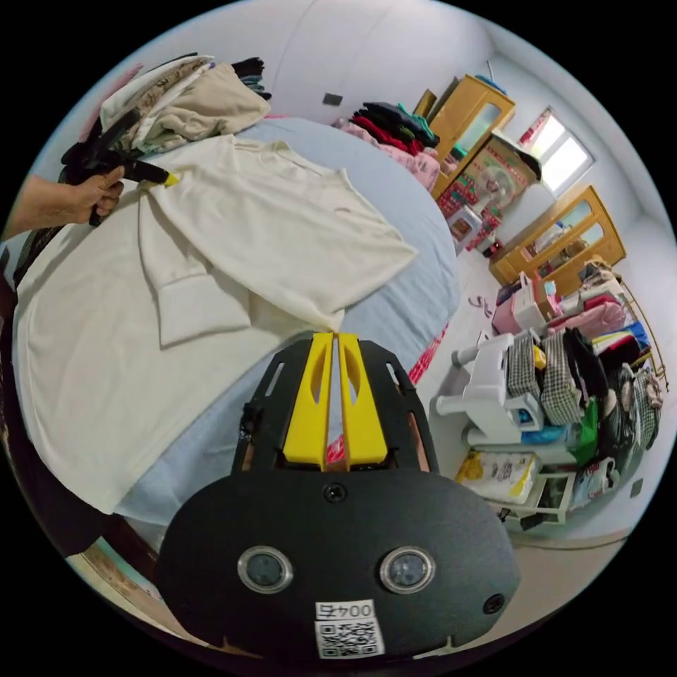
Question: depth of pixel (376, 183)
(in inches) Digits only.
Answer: 15.4

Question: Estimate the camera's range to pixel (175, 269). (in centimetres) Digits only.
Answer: 16.6

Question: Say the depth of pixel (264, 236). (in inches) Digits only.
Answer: 8.8

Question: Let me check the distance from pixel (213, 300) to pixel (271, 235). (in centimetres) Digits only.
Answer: 12.0

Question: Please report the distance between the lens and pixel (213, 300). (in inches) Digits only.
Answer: 6.7

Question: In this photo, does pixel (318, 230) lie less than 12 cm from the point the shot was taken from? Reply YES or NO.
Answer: NO

